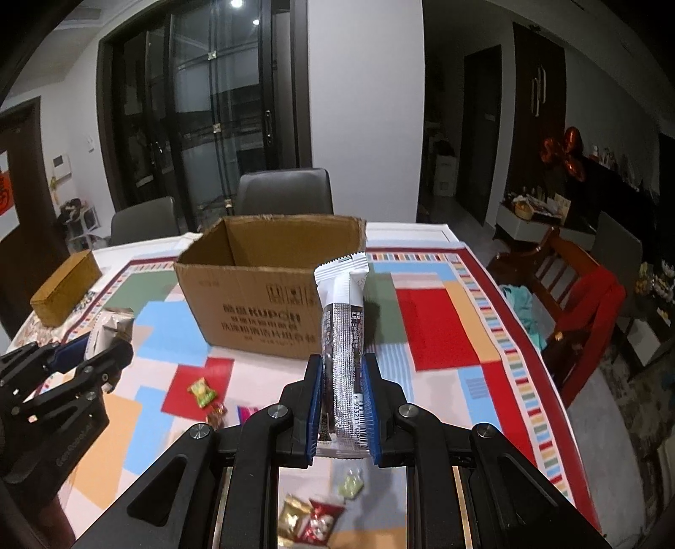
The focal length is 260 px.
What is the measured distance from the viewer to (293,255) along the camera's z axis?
410mm

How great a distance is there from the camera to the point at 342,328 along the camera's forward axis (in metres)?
0.119

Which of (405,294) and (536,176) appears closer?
(405,294)

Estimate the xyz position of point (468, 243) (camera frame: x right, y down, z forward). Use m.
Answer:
(1.175, -0.439, 2.176)

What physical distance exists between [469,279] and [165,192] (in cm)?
194.0

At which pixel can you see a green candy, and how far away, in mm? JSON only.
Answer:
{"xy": [203, 390], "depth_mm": 289}

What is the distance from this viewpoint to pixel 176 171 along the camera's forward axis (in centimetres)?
132.8

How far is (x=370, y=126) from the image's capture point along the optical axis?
114.3cm

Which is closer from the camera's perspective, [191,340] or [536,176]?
[191,340]

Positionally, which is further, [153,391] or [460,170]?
[460,170]

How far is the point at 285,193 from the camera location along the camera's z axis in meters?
0.917

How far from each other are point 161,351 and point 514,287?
90.7 cm

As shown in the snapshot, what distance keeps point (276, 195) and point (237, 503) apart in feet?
3.267

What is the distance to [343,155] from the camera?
124.5 cm

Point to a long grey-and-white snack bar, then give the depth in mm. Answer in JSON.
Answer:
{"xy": [344, 320], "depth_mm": 122}

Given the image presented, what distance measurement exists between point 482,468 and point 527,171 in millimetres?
2719

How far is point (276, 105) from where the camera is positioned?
1.144 m

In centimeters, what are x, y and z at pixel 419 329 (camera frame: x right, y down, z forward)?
(12.2, 6.0, 38.9)

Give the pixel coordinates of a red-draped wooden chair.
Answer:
(586, 304)

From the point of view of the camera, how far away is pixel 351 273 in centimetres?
13.5
